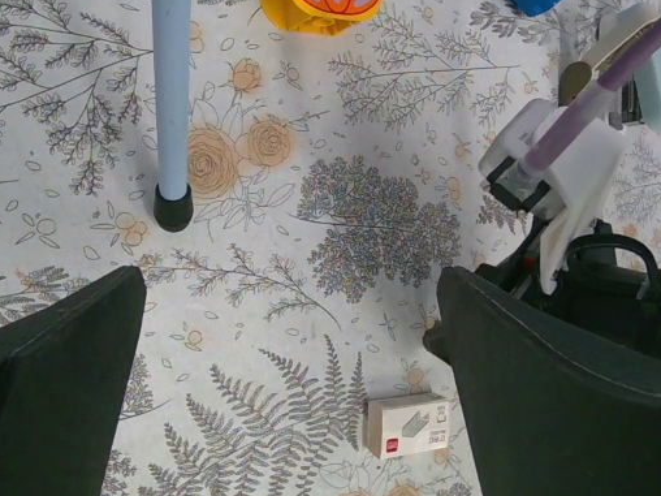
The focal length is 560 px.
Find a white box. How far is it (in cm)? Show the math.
Location: (407, 419)
Opposite edges: (404, 397), (412, 453)
Size in pixels = sqrt((412 - 404)^2 + (453 - 397)^2) = 57 px
True size ≈ 3.4 cm
Distance = focal length * true size / size in pixels = 560 * 3.4 / 57 = 33.4 cm
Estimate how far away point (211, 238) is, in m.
0.304
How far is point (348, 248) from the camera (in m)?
0.346
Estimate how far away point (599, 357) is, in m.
0.084
